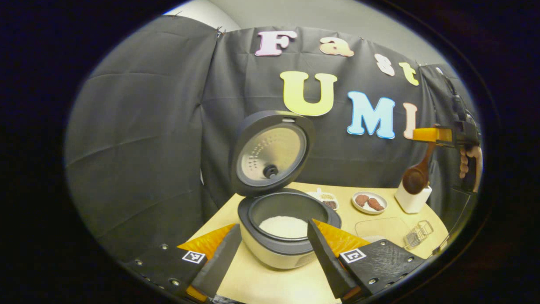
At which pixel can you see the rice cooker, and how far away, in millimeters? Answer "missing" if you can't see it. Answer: (x=282, y=233), 353 mm
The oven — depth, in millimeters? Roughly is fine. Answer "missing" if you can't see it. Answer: missing
